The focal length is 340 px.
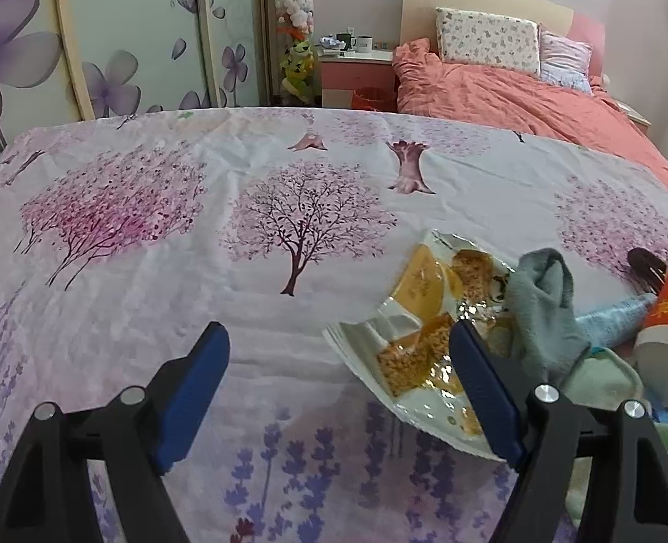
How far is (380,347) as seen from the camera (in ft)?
0.451

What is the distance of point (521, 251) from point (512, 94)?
4.730ft

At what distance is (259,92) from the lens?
1.928 m

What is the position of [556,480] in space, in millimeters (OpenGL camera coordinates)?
(42, -41, -45)

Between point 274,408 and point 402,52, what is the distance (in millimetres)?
1877

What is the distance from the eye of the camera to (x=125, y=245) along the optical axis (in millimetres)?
224

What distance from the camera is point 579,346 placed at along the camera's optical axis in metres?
0.127

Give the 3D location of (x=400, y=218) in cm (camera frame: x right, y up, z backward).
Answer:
(4.9, 3.9, -24.6)

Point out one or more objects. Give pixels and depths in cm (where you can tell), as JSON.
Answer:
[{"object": "grey-green sock", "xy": [547, 307], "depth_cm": 14.0}, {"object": "floral-cloth table", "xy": [133, 235], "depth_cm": 23.1}, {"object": "yellow-and-white snack wrapper", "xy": [415, 323], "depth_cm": 14.7}, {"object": "wardrobe", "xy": [12, 20]}]

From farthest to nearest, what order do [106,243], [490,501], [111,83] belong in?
[111,83] > [106,243] > [490,501]

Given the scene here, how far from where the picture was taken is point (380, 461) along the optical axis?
0.443 feet

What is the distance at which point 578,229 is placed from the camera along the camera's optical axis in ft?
0.792

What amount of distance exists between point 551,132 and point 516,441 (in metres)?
1.327

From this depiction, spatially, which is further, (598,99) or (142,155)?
(598,99)

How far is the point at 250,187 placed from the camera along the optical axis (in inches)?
10.64

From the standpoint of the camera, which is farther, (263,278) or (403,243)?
(403,243)

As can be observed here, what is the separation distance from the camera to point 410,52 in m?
1.495

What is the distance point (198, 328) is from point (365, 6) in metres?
2.196
